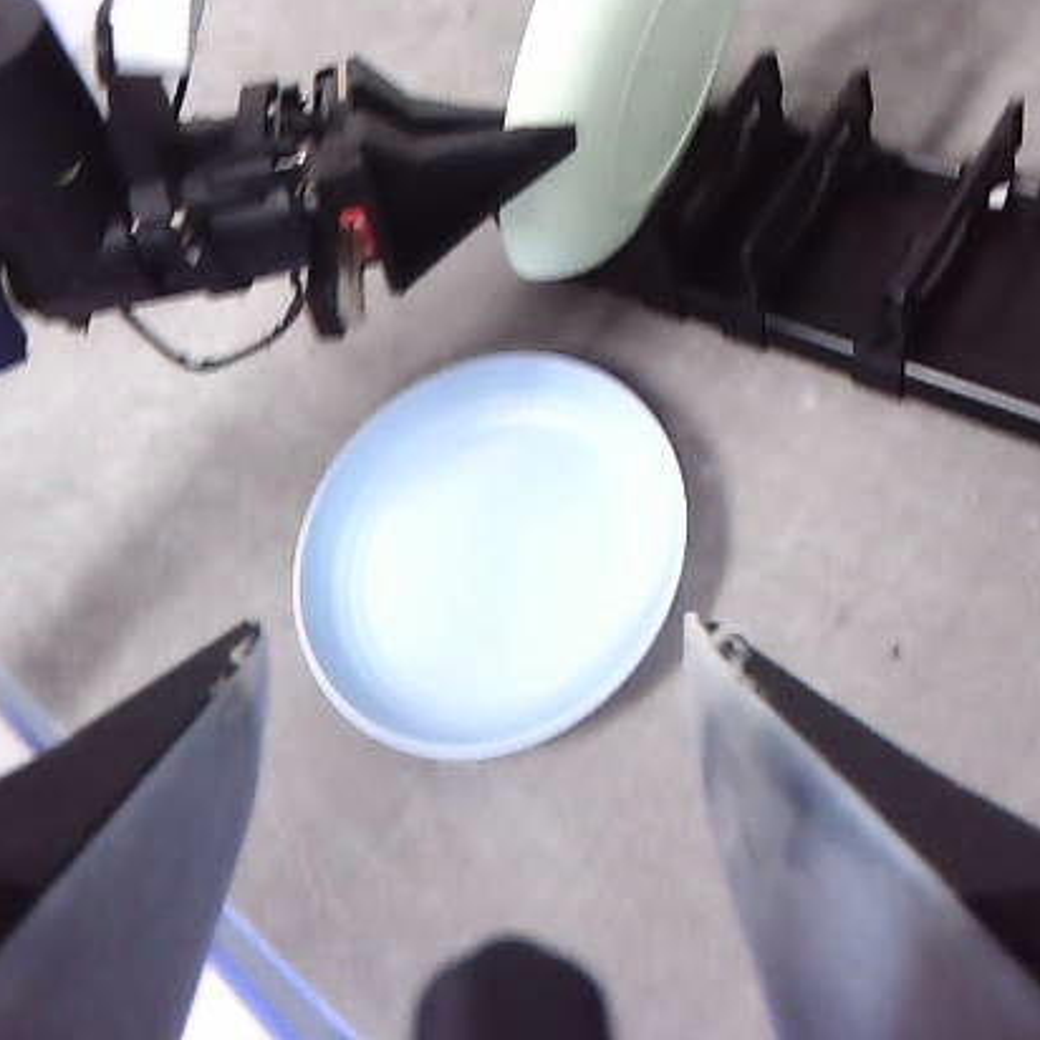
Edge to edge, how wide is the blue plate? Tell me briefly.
My estimate is 19.8 cm.
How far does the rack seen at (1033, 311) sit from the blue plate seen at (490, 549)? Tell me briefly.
I get 26.6 cm.
